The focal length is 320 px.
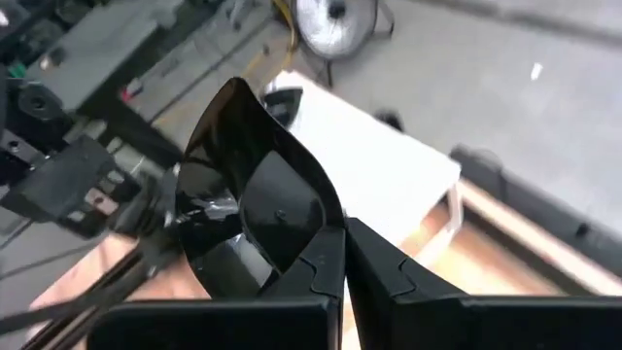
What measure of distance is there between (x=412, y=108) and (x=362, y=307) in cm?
167.7

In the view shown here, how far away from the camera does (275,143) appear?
12.5cm

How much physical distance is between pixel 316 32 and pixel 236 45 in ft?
4.35

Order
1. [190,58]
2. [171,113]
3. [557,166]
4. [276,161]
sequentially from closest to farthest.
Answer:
1. [276,161]
2. [557,166]
3. [171,113]
4. [190,58]

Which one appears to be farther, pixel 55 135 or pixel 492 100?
pixel 492 100

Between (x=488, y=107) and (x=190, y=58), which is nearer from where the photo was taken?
(x=488, y=107)

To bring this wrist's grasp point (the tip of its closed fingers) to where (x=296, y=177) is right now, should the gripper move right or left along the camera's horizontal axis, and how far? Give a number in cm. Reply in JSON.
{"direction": "left", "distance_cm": 1.8}

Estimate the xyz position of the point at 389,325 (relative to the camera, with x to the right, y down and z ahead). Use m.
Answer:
(0.014, 0.029, 0.060)

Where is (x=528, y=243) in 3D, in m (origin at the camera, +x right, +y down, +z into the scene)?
(0.239, 0.078, 0.354)

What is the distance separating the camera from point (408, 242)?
1.393 ft

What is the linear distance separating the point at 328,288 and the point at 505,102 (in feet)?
5.46

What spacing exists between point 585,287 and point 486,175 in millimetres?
513

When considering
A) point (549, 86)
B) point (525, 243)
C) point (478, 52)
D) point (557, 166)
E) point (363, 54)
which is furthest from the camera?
point (363, 54)

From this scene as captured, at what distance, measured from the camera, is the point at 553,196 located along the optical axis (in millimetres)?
1153

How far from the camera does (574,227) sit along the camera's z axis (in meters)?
0.65

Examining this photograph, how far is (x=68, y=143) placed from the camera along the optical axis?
0.22 meters

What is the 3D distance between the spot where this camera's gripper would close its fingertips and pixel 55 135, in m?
0.22

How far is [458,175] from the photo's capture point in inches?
11.93

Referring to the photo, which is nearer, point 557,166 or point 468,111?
point 557,166

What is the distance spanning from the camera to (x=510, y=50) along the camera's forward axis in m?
1.59

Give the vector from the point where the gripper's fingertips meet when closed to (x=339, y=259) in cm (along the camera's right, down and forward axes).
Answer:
(-0.5, 0.1, -3.6)

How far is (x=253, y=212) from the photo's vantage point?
0.452 ft

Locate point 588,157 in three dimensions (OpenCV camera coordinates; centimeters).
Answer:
(102.1, -6.7, 117.6)

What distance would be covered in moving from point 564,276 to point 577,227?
0.43 m

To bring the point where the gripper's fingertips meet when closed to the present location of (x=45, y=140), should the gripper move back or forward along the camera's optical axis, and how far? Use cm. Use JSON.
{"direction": "forward", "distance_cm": 9.9}

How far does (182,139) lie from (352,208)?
89.65 inches

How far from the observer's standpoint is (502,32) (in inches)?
65.53
